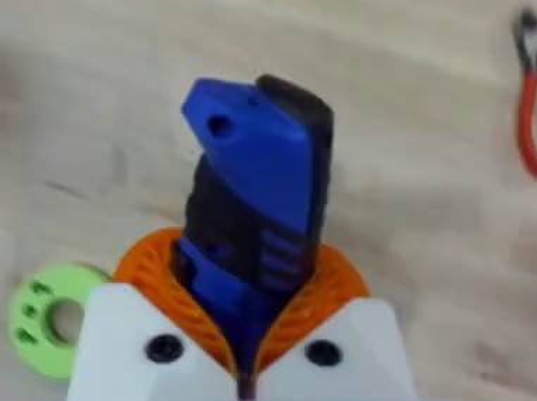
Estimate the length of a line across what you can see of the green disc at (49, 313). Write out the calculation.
Actual size: about 8.5 cm
Edge pixels: (29, 366), (69, 265)
Size in pixels = sqrt((69 - 29)^2 + (366 - 265)^2) = 109 px
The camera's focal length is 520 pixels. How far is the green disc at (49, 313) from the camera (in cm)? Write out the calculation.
Distance from the camera = focal length * actual size / size in pixels = 520 * 8.5 / 109 = 40.6 cm
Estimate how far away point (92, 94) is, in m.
0.432
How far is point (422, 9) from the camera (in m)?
0.428
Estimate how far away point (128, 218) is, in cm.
42.8
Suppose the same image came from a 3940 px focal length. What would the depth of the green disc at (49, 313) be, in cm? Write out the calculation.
Distance from the camera = focal length * actual size / size in pixels = 3940 * 8.5 / 109 = 307.2 cm
